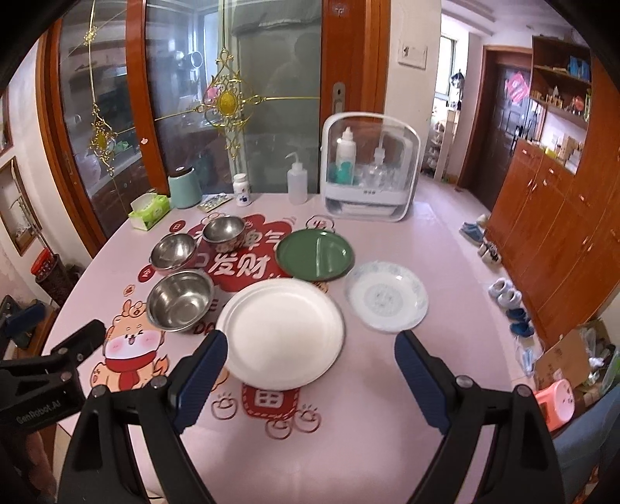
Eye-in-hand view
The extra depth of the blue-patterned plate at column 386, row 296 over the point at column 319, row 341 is 6.6 centimetres.
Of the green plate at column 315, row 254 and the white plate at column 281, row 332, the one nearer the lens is the white plate.
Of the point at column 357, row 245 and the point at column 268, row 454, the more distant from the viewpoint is the point at column 357, row 245.
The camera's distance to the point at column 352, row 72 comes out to 50.3 centimetres.
